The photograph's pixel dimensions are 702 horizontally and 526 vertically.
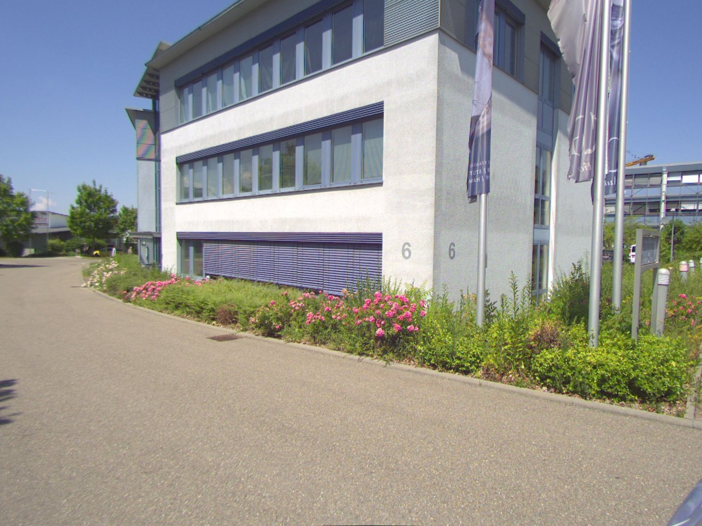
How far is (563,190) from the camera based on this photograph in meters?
15.5

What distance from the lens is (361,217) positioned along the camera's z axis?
38.1 ft

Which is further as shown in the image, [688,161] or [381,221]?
[688,161]

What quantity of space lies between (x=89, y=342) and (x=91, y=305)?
18.5 ft

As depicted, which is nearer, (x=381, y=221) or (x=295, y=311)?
(x=295, y=311)

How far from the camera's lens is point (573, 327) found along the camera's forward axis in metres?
5.99

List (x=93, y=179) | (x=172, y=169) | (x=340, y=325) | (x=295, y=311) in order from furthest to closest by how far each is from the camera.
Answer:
1. (x=93, y=179)
2. (x=172, y=169)
3. (x=295, y=311)
4. (x=340, y=325)

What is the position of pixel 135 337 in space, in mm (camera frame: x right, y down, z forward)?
(-3791, 1262, 7883)

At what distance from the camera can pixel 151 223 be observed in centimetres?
2803

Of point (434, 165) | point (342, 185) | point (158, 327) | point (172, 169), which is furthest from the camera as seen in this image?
point (172, 169)

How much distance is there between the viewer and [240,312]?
350 inches

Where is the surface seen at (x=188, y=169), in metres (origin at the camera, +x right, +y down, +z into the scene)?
(-6.92, -3.86, 18.96)

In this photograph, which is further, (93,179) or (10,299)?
(93,179)

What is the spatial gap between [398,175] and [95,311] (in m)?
8.24

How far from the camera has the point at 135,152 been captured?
27.4 meters

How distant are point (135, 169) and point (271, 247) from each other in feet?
56.6

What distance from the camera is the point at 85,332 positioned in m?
8.41

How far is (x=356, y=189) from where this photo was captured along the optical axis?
11676 millimetres

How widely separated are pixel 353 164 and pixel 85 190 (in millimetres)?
56863

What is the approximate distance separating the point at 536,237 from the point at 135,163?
2394 cm

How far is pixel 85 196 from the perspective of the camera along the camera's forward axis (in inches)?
2246

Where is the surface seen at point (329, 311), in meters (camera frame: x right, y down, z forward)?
(-0.36, 0.79, 7.34)

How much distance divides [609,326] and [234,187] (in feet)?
44.7
